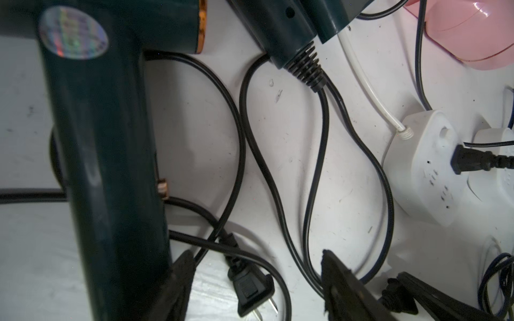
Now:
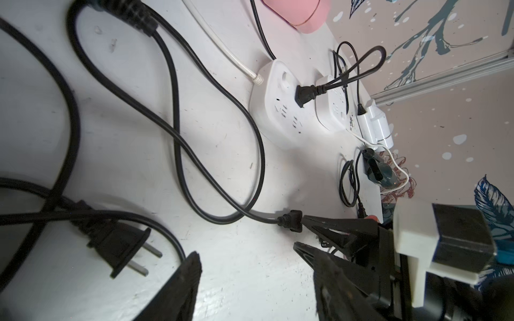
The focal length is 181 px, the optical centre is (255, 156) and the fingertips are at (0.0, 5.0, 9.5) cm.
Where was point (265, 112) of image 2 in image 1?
[408, 176]
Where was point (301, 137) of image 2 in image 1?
[448, 214]
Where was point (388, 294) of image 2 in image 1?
out of view
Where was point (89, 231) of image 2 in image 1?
[232, 265]
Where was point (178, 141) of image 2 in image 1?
[311, 193]
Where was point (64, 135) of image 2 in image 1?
[232, 173]
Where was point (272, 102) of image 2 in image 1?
[420, 166]
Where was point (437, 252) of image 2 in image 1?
out of view
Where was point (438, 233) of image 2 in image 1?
out of view
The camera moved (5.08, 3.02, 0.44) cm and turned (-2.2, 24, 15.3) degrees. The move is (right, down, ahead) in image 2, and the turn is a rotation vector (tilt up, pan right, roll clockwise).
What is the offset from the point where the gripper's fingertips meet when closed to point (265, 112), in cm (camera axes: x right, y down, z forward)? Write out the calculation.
Same point in image 1: (408, 176)
Lens distortion: small
Corrected for the turn = (408, 176) rotated by (2.2, -24, -15.3) degrees = (307, 142)
Shift in x = 307 − 265 = 42 px
Pixels from centre = 307 − 255 = 52 px
Depth = (focal length × move right − pixels from centre × move ahead) / shift = (181 × 5.08 − 52 × 0.44) / 42 = (919.48 − 22.88) / 42 = 896.6 / 42 = 21.3 cm
Right of the camera ≈ 1.1 cm
Down from the camera ≈ -4.9 cm
Offset = (right, down, depth) − fingertips = (1.1, -4.9, 21.3) − (0.0, 5.0, 9.5) = (1.1, -9.9, 11.8) cm
Between the fingers? no
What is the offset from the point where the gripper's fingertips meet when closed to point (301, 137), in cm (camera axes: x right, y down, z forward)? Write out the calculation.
Same point in image 1: (448, 214)
Lens distortion: small
Corrected for the turn = (448, 214) rotated by (2.2, -24, -15.3) degrees = (336, 162)
Shift in x = 336 − 301 = 35 px
Pixels from centre = 336 − 255 = 81 px
Depth = (focal length × move right − pixels from centre × move ahead) / shift = (181 × 5.08 − 81 × 0.44) / 35 = (919.48 − 35.64) / 35 = 883.84 / 35 = 25.3 cm
Right of the camera = (x − centre x) × depth / focal length = (301 − 255) × 25.3 / 181 = 6.4 cm
Down from the camera = (y − centre y) × depth / focal length = (137 − 156) × 25.3 / 181 = -2.7 cm
Offset = (right, down, depth) − fingertips = (6.4, -2.7, 25.3) − (0.0, 5.0, 9.5) = (6.4, -7.7, 15.8) cm
Between the fingers? no
